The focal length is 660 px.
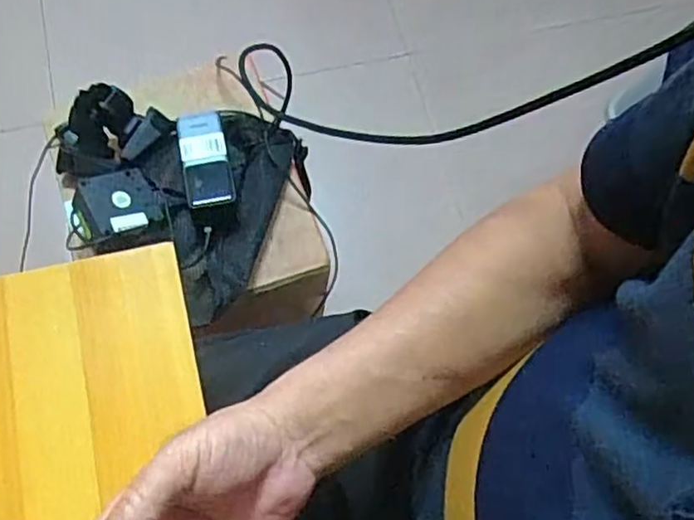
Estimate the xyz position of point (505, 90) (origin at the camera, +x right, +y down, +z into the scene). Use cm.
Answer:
(31.0, -33.6, 143.3)

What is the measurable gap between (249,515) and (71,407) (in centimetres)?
15.8

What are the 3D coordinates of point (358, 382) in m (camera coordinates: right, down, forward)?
(0.005, 0.070, 0.373)

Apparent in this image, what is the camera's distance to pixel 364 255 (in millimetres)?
1100

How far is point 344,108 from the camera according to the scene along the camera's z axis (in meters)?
1.339

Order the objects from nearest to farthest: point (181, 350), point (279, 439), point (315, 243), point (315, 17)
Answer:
1. point (279, 439)
2. point (181, 350)
3. point (315, 243)
4. point (315, 17)

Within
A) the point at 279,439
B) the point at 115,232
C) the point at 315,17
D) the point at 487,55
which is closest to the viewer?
the point at 279,439

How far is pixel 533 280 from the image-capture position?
412 mm

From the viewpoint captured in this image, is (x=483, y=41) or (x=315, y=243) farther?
(x=483, y=41)

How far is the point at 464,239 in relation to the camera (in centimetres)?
42.6

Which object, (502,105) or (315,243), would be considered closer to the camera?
(315,243)

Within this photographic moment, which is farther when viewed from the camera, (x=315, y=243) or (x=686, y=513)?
(x=315, y=243)

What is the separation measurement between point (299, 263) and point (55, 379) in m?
0.404

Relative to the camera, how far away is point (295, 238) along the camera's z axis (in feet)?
2.631

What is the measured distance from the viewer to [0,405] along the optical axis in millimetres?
414

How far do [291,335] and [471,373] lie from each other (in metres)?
0.241

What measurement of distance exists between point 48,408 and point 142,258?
0.122 meters

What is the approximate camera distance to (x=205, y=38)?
1.366m

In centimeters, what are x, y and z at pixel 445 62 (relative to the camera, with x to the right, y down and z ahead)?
(17.8, -37.0, 133.7)

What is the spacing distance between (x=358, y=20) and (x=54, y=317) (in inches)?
38.09

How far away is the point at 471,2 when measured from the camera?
134.9 cm

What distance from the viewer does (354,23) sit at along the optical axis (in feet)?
4.134

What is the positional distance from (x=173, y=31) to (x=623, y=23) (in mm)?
918
